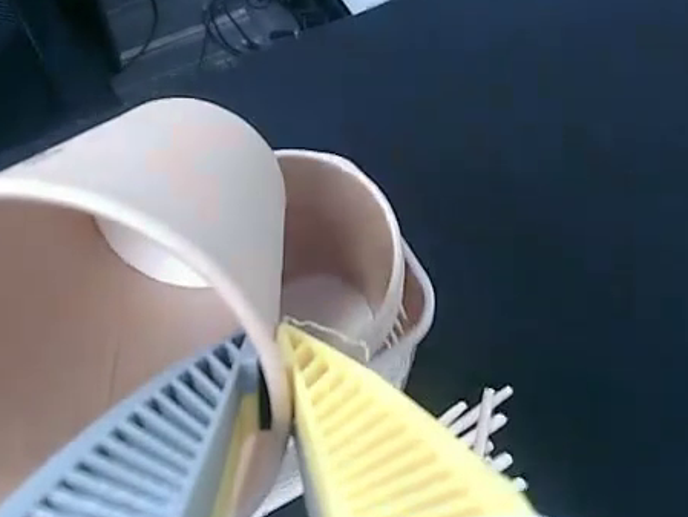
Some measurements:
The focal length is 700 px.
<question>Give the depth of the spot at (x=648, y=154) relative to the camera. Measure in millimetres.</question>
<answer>About 425 millimetres</answer>
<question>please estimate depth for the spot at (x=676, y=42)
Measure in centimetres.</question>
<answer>About 46.1 centimetres</answer>
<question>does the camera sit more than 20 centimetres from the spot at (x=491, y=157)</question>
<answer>Yes</answer>
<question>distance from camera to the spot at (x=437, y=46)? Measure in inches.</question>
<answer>About 18.2 inches</answer>
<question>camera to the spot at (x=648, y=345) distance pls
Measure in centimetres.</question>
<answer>About 37.5 centimetres</answer>
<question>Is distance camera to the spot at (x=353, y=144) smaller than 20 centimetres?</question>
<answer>No</answer>
